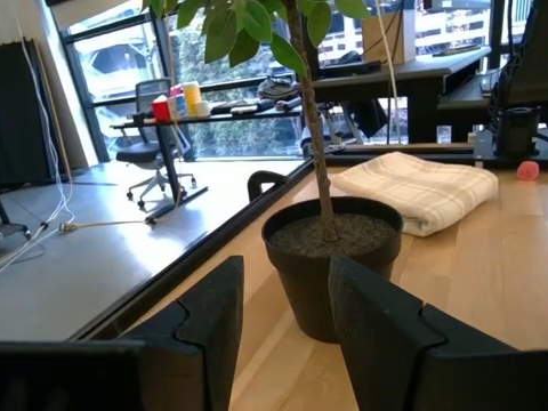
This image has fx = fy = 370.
[INFO] claw tip to the black pot at pixel column 301, row 270 distance: 17.9 cm
[INFO] tool tip to the leafy potted plant at pixel column 341, row 226 along axis: 22.5 cm
[INFO] left or right the leafy potted plant at pixel column 341, row 226: right
